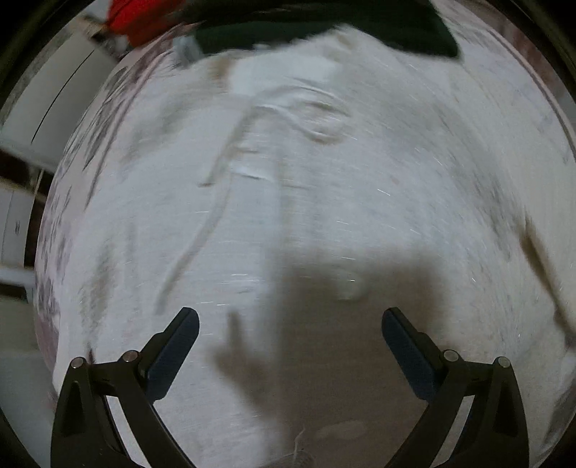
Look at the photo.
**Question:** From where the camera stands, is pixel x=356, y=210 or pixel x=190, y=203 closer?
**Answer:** Pixel x=356, y=210

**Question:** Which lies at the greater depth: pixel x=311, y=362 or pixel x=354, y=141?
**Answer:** Pixel x=354, y=141

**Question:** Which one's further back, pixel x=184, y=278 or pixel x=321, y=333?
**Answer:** Pixel x=184, y=278

